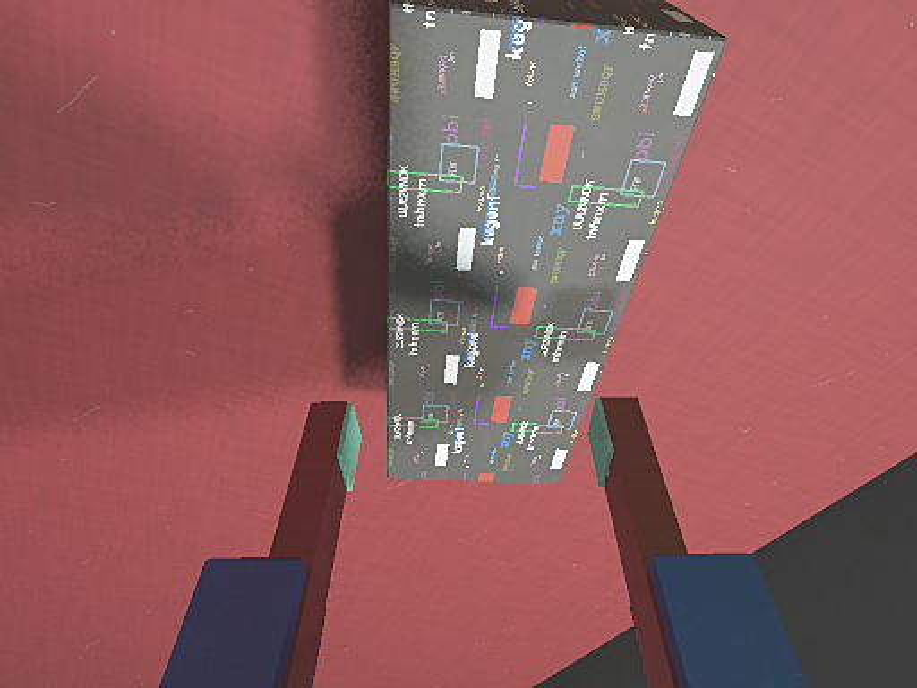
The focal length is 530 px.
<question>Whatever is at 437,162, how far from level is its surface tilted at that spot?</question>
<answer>around 0 deg</answer>
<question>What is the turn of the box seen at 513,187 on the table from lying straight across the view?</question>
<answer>around 85 deg</answer>
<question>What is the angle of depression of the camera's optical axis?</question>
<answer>around 48 deg</answer>
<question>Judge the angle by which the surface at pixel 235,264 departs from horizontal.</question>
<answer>around 0 deg</answer>
